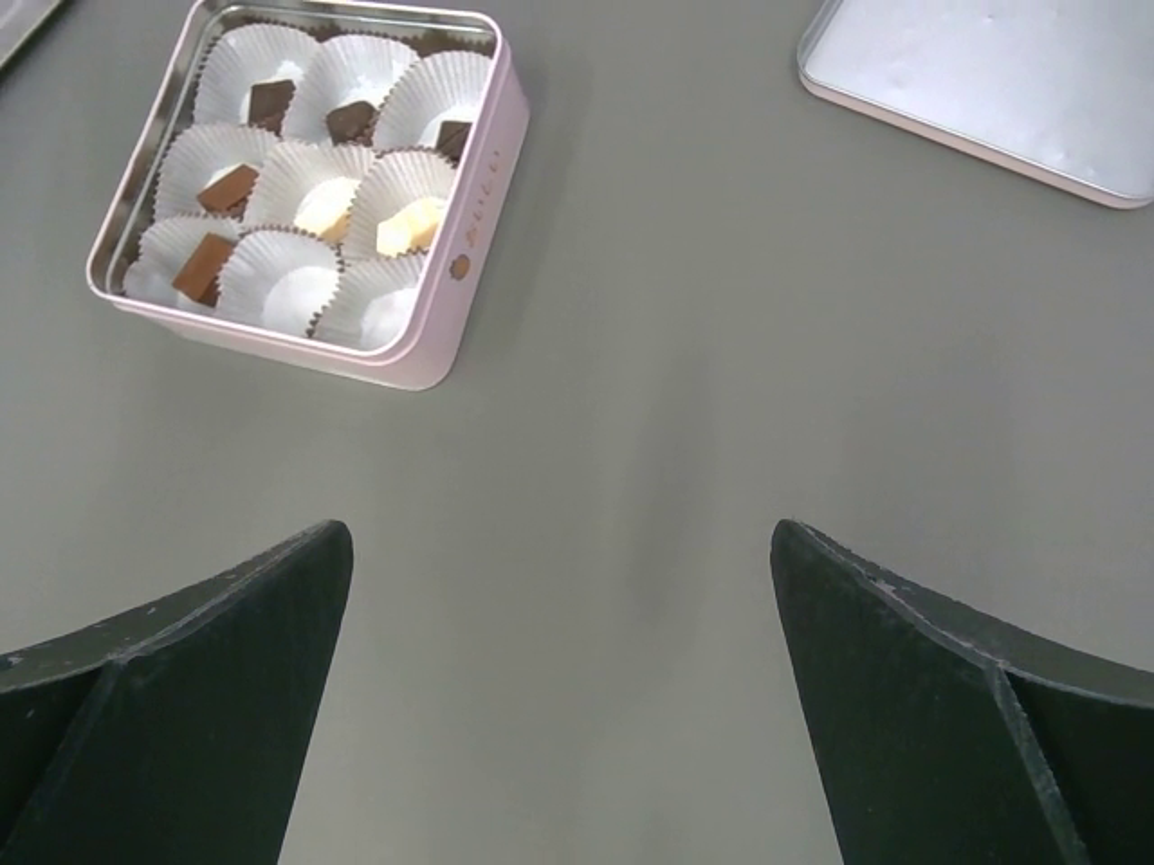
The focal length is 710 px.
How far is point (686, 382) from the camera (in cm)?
33.8
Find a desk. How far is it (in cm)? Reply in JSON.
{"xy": [684, 413], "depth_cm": 33.5}
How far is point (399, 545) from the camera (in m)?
0.347
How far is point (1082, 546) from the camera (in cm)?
29.3
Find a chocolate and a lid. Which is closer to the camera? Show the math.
Chocolate: at (228, 188), depth ≈ 38.1 cm
Lid: at (1010, 81), depth ≈ 33.9 cm
Depths: 33.9 < 38.1
Closer: lid
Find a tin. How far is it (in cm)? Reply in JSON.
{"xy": [473, 235], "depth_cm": 35.1}
